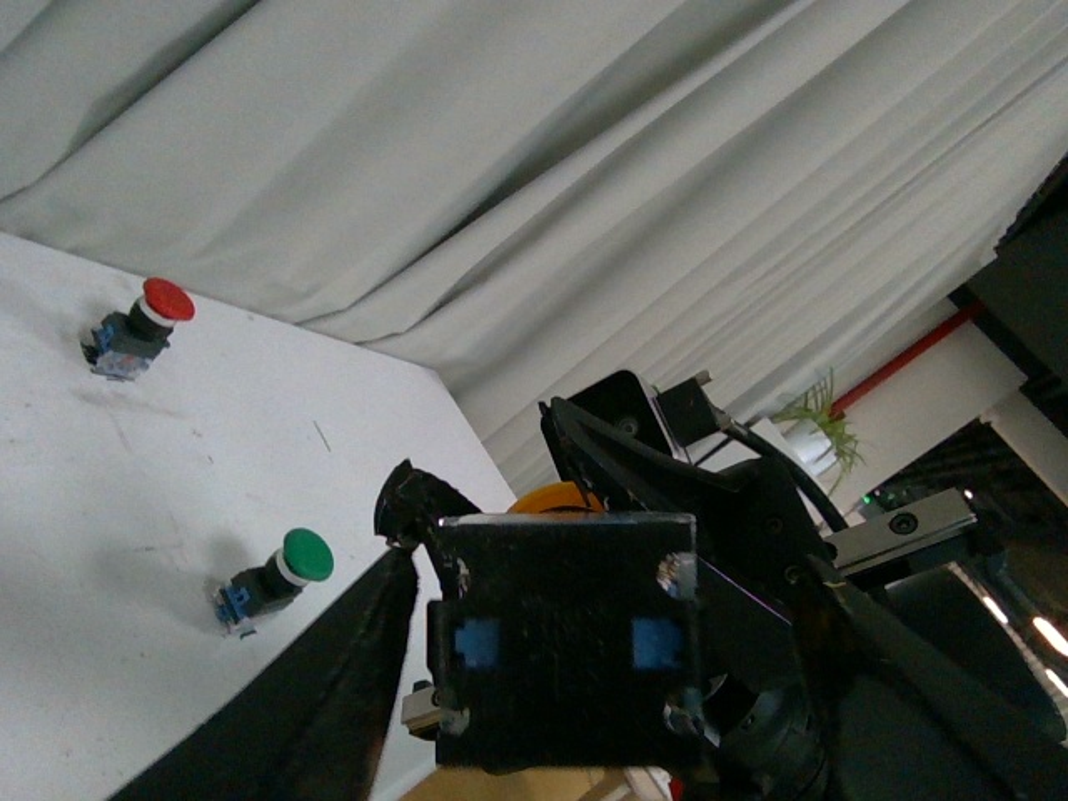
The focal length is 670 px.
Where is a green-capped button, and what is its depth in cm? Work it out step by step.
Position in the image: (306, 551)
Edges: (286, 534), (327, 575)
Size in the image = sqrt((327 - 286)^2 + (575 - 534)^2) = 58 px
Real size: about 3.7 cm
Distance from the camera = focal length * real size / size in the image = 670 * 3.7 / 58 = 42.7 cm
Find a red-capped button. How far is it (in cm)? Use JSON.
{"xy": [164, 296], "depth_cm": 46.3}
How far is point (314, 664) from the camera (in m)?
0.072
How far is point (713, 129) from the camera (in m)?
0.771
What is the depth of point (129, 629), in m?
0.366
